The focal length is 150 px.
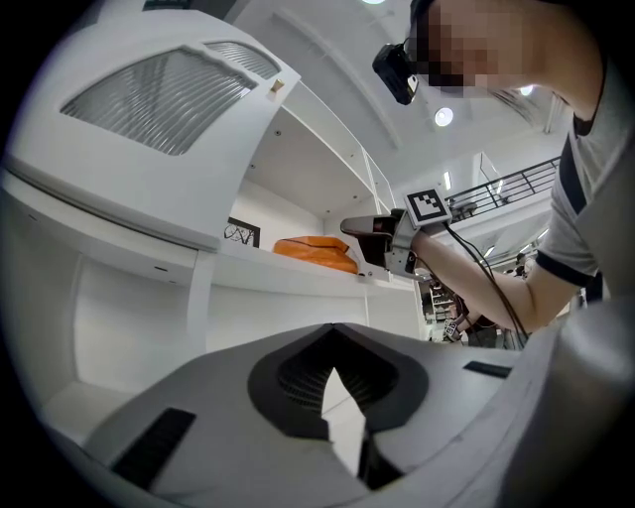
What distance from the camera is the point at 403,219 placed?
0.206m

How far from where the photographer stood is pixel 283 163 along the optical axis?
356 millimetres

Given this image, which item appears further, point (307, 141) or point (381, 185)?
point (381, 185)

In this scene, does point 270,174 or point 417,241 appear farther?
point 270,174

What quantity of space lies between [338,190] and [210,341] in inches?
20.72

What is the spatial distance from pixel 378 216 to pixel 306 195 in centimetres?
31.2

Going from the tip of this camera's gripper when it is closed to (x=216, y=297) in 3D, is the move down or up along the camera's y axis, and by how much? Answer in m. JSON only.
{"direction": "down", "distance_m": 0.043}

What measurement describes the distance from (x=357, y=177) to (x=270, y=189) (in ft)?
0.894

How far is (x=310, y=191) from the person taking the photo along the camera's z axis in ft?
1.527

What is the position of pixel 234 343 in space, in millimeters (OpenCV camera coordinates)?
(-192, 203, 271)

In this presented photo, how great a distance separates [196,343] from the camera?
0.083 m

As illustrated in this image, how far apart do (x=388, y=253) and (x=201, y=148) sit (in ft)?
0.887

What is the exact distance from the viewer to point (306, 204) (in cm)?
52.5

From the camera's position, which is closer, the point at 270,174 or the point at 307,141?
the point at 307,141

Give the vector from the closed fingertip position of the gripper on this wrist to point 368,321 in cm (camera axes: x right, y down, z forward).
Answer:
(21.3, 28.1, 54.7)

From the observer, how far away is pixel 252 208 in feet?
1.273

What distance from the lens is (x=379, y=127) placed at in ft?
9.217

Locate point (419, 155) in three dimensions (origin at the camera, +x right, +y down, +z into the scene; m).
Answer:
(2.581, -2.580, 3.159)

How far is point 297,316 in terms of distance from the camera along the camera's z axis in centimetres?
41.1

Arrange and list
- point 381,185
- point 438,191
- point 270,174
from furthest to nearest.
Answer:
point 381,185 > point 270,174 > point 438,191

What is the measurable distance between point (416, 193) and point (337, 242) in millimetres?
164

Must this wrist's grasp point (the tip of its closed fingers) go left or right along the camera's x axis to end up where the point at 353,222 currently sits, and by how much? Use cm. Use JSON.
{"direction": "right", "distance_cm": 4.9}

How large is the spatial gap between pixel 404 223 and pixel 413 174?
4.818 metres

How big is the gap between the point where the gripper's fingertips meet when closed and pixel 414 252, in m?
0.177

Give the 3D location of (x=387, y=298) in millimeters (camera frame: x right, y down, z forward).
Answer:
(295, 210, 629)

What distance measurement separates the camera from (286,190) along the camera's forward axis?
45.5 centimetres

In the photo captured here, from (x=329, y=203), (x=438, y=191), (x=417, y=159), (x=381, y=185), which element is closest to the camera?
(x=438, y=191)
